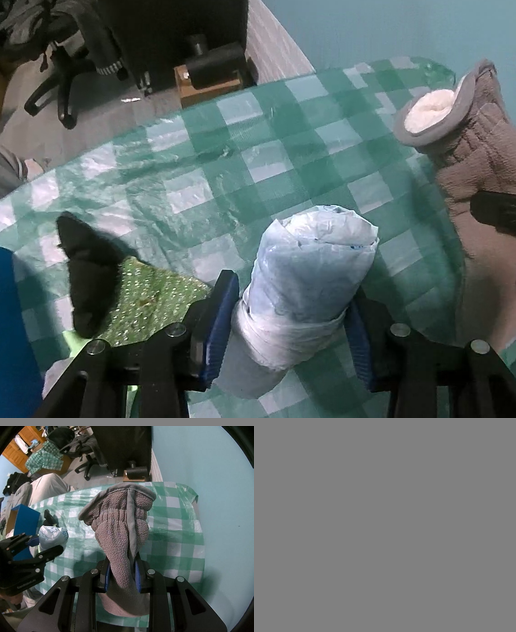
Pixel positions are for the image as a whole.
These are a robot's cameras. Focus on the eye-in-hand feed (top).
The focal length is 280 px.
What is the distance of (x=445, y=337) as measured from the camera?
19.1 cm

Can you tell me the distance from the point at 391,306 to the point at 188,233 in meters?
0.17

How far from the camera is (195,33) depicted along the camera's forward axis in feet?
2.78

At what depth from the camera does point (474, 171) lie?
104 millimetres

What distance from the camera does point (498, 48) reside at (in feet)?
0.61

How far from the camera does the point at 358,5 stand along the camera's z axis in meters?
0.37

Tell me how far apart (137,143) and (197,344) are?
206 mm

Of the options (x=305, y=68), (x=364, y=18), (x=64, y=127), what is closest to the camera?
(x=364, y=18)

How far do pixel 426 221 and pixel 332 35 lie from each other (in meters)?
0.46

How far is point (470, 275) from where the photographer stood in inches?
4.83

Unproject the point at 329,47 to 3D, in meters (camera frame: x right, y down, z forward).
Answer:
(0.147, -0.353, 0.519)

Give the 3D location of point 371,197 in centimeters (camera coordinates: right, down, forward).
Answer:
(9.7, -1.0, 22.5)

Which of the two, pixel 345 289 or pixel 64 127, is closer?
pixel 345 289

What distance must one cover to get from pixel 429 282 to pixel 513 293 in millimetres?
110

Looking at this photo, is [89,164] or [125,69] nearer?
[89,164]

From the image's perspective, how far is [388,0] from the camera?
30.4 cm

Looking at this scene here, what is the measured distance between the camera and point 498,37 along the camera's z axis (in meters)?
0.18

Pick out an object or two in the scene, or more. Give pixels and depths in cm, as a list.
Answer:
- table (196, 181): 22.5 cm
- rolled plastic bag (305, 271): 8.3 cm
